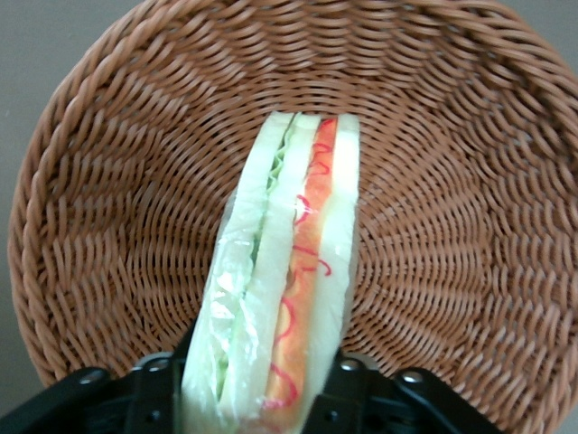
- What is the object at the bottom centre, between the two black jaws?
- It is a sandwich in clear plastic wrapping.
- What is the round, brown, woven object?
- It is a wicker basket.
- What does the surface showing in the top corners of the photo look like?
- It is a plain grey surface.
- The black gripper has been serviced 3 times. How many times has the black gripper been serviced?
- 3 times
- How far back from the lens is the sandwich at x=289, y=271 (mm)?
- 128 mm.
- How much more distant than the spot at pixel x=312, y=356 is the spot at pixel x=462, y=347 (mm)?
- 100 mm.
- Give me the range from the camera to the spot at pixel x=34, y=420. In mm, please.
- 90 mm.
